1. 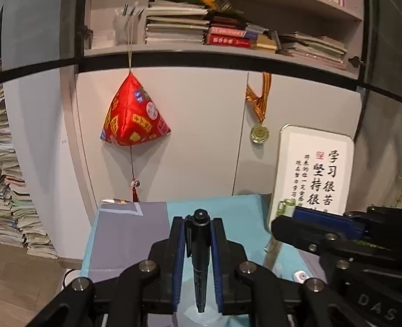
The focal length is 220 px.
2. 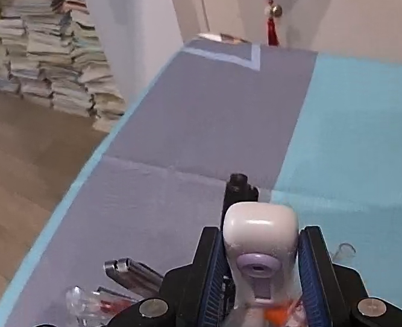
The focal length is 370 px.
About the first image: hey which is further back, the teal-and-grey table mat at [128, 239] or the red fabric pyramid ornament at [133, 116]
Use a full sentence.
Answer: Of the teal-and-grey table mat at [128, 239] and the red fabric pyramid ornament at [133, 116], the more remote from the camera is the red fabric pyramid ornament.
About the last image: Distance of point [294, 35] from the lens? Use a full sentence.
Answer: The distance between the lens and point [294, 35] is 24.3 in.
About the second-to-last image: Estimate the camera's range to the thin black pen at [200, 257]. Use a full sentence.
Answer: Judging by eye, the thin black pen at [200, 257] is 4.6 in from the camera.
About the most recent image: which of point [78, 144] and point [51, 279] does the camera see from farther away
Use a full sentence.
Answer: Of point [78, 144] and point [51, 279], the one farther from the camera is point [78, 144].
